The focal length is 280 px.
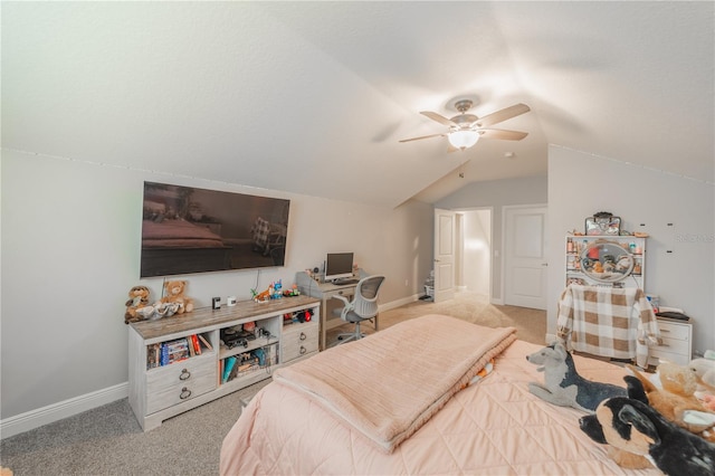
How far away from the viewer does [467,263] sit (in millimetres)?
7230

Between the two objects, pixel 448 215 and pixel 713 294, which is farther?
pixel 448 215

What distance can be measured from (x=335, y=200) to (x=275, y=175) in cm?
127

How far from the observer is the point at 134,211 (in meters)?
2.46

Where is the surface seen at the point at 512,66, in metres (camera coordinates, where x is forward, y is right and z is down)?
(1.87, 1.03, -1.14)

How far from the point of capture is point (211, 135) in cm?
237

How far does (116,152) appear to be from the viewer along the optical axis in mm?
2256

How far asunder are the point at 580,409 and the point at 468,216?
6.34m

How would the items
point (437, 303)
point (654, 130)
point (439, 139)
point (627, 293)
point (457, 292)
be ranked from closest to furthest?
point (654, 130) → point (627, 293) → point (439, 139) → point (437, 303) → point (457, 292)

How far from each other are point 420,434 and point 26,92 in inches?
111

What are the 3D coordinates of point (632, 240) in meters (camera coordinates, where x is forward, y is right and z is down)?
(3.19, 3.13, 0.03)

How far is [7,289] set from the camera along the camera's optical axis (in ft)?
6.45

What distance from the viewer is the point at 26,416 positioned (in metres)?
2.01

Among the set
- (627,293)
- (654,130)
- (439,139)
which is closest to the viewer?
(654,130)

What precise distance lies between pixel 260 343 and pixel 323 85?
242 cm

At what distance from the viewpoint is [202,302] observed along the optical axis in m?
2.91

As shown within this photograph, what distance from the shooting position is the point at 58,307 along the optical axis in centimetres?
215

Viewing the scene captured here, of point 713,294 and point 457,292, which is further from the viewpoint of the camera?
point 457,292

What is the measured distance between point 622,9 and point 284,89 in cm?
188

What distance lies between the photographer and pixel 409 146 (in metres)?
3.47

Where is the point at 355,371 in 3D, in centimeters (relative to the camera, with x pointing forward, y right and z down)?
(150, -1, 71)

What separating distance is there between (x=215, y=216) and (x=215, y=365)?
4.59 feet

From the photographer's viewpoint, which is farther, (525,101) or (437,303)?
(437,303)
